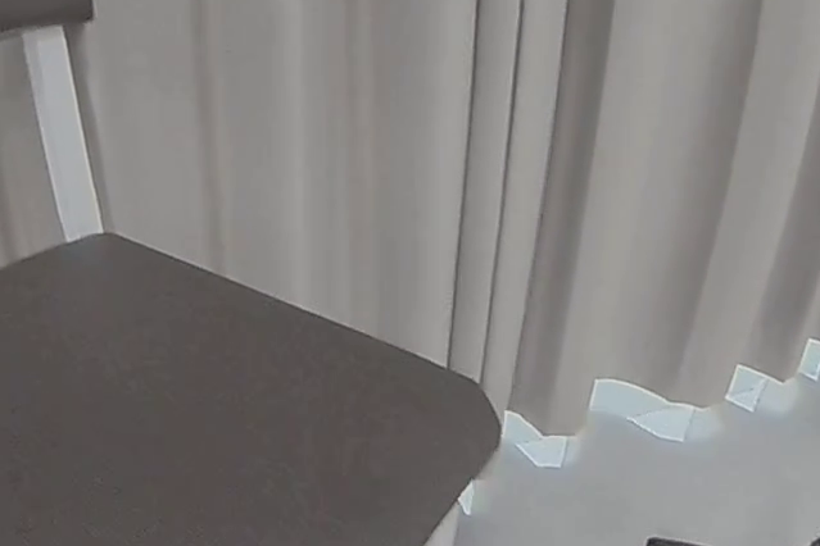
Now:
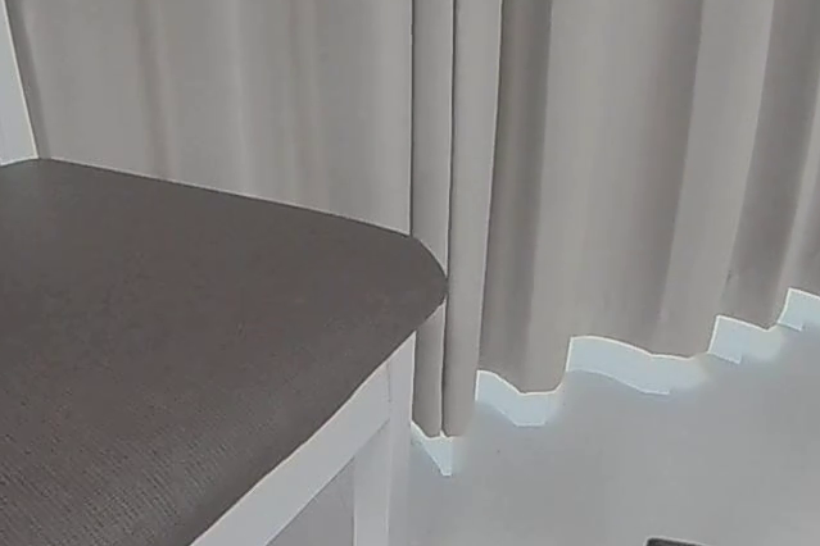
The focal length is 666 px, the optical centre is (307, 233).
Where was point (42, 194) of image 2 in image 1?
[108, 283]
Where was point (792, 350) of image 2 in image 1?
[806, 401]
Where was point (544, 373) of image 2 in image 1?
[567, 418]
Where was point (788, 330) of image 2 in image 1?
[804, 380]
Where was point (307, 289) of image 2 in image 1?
[379, 440]
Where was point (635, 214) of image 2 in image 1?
[667, 269]
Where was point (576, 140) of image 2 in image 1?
[617, 207]
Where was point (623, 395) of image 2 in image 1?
[641, 440]
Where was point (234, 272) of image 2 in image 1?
[311, 414]
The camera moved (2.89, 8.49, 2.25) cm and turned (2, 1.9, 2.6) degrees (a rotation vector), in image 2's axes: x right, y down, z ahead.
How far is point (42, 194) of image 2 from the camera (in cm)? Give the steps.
In image 1: (108, 283)
Lens distortion: too large to triangulate
Depth by eye ~ 41.8 cm
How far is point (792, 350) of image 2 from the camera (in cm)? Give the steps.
In image 1: (806, 401)
Lens distortion: too large to triangulate
Depth by eye ~ 91.9 cm
